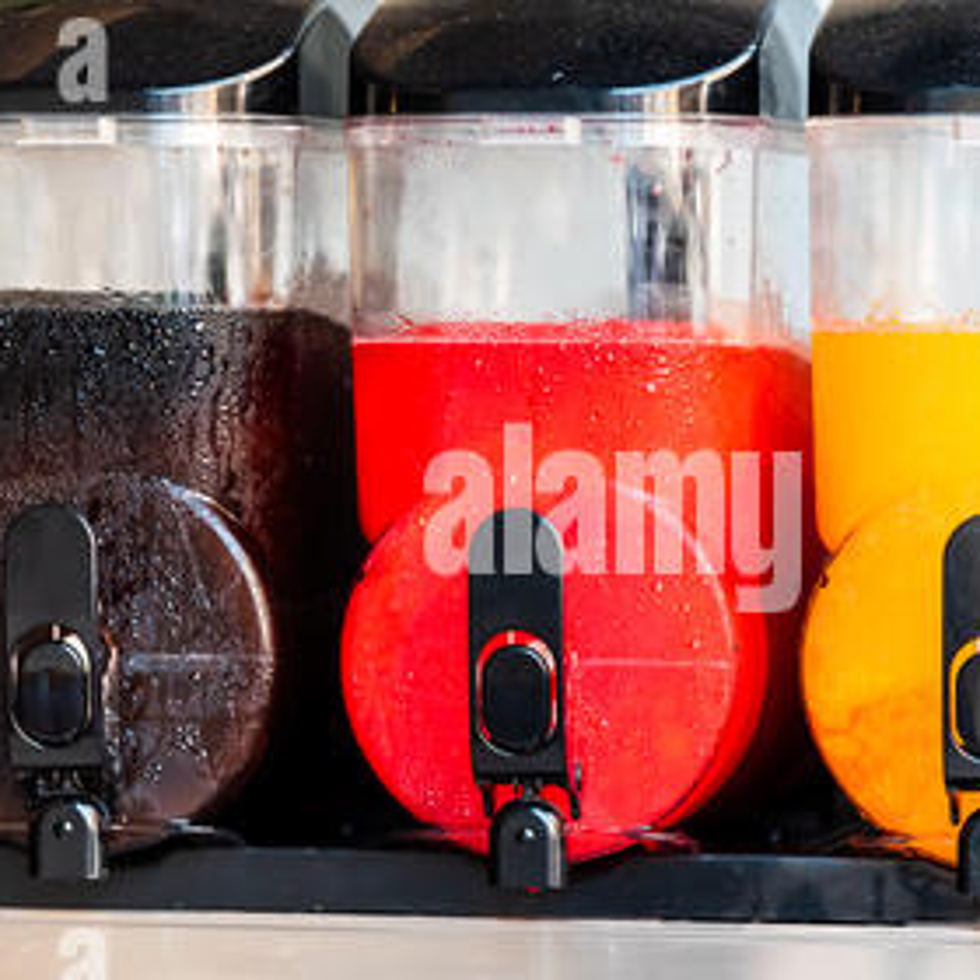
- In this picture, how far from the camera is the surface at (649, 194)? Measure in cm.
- 154.7 centimeters, roughly.
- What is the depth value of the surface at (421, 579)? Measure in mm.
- Somewhere near 1503 millimeters.
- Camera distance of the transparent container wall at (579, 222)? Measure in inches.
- Approximately 61.2 inches.
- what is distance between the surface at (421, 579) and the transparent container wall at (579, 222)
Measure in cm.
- I get 16.7 centimeters.
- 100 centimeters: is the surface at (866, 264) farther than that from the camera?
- Yes.
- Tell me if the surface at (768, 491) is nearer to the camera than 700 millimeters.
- No.
